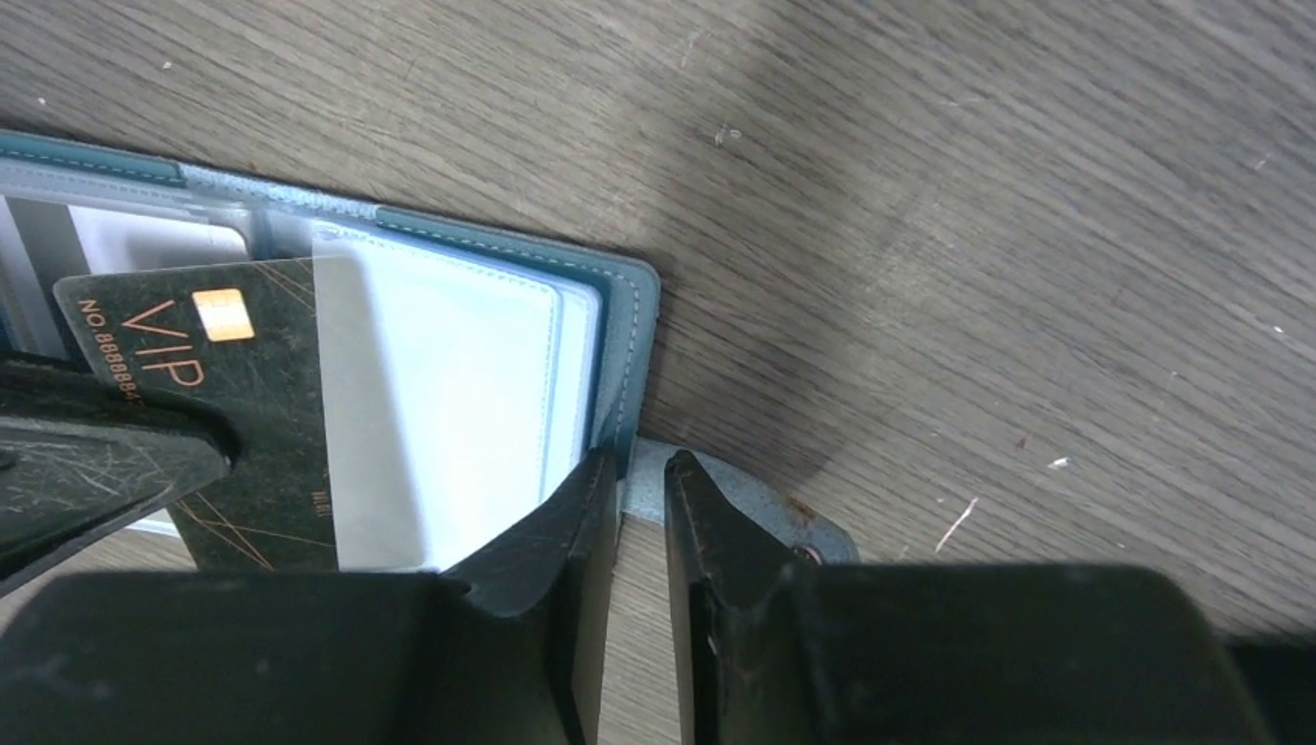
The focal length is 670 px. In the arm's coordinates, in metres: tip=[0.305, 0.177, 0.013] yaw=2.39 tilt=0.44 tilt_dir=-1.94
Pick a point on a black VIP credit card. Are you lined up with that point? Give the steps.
Black VIP credit card: at (199, 332)
Spot straight below the gripper: (637, 458)
Gap right in the picture: about -0.086 m
Gap up in the picture: about 0.032 m
Picture right, in the arm's axes = (cos(yaw), sin(yaw)) = (cos(2.39), sin(2.39)) = (-0.731, 0.683)
Picture up, in the arm's axes = (-sin(yaw), cos(yaw)) = (-0.683, -0.731)
Move = gap right * picture right + gap up * picture up = -0.086 * (-0.731, 0.683) + 0.032 * (-0.683, -0.731) = (0.041, -0.082) m
Target = tip + move = (0.305, 0.177) + (0.041, -0.082) = (0.346, 0.095) m
Length of the move = sqrt(0.041^2 + (-0.082)^2) = 0.092 m
Lined up (within 0.02 m)? 0.092 >= 0.02, so no
